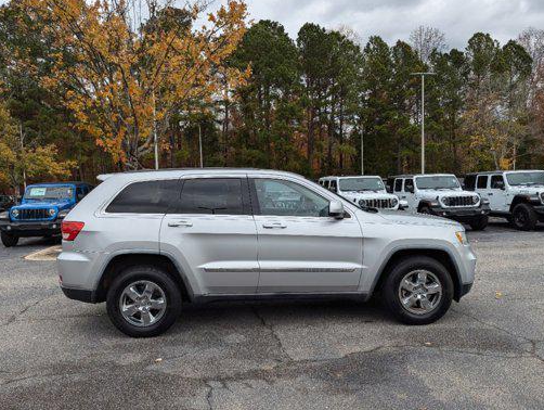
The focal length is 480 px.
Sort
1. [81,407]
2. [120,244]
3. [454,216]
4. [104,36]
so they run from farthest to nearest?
[454,216] → [104,36] → [120,244] → [81,407]

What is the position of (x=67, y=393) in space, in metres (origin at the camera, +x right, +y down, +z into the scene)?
(-1.62, 1.49, 3.75)

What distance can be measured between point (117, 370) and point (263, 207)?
2181 millimetres

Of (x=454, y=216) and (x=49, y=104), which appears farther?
(x=49, y=104)

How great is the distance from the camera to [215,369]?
13.8 feet

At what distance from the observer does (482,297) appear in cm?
668

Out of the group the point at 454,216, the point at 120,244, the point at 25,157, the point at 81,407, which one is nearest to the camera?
the point at 81,407

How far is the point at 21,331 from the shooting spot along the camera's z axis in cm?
543

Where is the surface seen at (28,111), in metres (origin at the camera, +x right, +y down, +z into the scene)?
(-19.25, -7.41, 38.24)

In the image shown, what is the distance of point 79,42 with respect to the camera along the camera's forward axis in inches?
420

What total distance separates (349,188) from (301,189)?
11030 millimetres

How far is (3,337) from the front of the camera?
5.19m

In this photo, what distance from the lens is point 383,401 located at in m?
3.54

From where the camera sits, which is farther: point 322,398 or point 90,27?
point 90,27

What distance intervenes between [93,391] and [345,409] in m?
1.98

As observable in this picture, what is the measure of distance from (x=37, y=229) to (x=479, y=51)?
4603 cm

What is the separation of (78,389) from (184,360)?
0.96m

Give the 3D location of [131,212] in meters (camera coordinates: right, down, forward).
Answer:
(-1.50, 0.08, 5.14)

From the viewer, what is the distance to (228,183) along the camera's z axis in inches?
210

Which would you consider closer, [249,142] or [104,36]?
[104,36]

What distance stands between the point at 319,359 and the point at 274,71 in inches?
1572

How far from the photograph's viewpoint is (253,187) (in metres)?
5.36

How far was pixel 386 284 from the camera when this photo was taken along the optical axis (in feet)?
17.6
